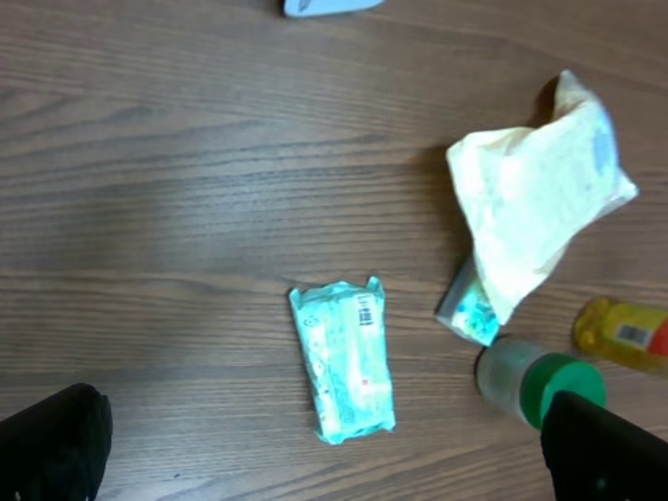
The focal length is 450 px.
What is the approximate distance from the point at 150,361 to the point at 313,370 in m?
0.122

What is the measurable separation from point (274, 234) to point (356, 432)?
6.79 inches

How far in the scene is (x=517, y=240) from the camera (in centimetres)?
38.2

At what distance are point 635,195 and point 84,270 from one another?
52.4cm

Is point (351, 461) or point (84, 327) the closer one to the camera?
point (84, 327)

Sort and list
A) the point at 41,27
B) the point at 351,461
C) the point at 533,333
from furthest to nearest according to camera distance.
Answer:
1. the point at 533,333
2. the point at 351,461
3. the point at 41,27

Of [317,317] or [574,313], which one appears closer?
[317,317]

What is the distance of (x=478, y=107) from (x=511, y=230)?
11.8cm

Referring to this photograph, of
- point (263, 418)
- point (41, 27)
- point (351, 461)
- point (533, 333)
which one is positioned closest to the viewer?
point (41, 27)

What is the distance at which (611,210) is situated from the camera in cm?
46.9

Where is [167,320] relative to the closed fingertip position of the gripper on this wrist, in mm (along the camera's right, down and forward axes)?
(-121, 19, 239)

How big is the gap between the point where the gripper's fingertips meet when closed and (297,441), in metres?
0.310

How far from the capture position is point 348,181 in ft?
1.227

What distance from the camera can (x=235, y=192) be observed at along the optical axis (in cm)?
34.4

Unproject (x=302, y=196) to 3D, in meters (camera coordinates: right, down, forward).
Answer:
(-0.025, -0.043, 0.362)

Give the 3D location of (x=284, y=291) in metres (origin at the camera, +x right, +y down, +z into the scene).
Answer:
(-0.040, 0.033, 0.363)

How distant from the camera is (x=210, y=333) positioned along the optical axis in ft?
1.135

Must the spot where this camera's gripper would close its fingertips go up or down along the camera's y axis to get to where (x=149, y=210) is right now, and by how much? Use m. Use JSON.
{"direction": "up", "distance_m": 0.063}

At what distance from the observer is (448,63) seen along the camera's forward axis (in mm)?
397

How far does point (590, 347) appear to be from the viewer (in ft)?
1.483

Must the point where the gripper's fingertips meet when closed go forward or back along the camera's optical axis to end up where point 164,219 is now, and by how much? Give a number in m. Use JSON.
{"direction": "forward", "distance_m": 0.233}

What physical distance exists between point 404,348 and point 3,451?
36.1 cm

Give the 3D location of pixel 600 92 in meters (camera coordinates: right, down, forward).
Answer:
(0.266, -0.158, 0.457)

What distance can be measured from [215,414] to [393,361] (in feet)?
0.515

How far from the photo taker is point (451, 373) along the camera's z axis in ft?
1.388

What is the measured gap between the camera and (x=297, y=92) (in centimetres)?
35.4

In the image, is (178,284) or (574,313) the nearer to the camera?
(178,284)
